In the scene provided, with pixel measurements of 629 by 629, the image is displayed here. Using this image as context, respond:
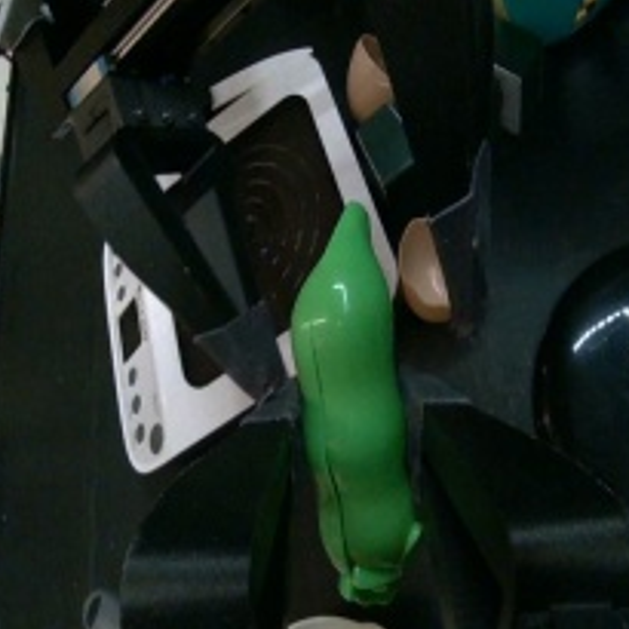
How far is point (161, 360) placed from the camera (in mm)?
274

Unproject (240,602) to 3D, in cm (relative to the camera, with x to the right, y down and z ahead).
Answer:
(-1.1, 3.1, 6.9)

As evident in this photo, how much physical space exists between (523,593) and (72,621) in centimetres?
28.3

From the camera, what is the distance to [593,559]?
0.229 feet

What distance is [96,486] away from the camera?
29.4 cm

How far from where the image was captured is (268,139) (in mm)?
302

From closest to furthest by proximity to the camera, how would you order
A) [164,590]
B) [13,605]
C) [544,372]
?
[164,590]
[544,372]
[13,605]

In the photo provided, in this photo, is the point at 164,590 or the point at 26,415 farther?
the point at 26,415

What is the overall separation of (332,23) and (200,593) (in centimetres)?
32.5

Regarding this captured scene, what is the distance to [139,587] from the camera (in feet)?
0.23

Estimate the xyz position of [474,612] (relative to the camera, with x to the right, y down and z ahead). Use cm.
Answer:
(3.5, 4.8, 10.1)

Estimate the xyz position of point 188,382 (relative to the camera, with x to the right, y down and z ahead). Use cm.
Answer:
(-6.9, 2.8, 26.5)

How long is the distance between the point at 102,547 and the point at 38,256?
195 millimetres

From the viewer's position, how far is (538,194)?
0.24m

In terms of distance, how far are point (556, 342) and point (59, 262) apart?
34.4 centimetres

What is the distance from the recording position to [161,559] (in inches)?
2.79

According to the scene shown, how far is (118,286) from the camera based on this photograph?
0.31 m

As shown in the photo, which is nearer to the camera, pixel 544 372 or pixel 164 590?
pixel 164 590

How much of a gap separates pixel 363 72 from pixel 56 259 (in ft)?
0.85

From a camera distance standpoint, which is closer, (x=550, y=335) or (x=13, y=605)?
(x=550, y=335)

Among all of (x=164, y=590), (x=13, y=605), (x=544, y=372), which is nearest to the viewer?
(x=164, y=590)

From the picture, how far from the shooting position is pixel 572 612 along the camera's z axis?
7.0 centimetres
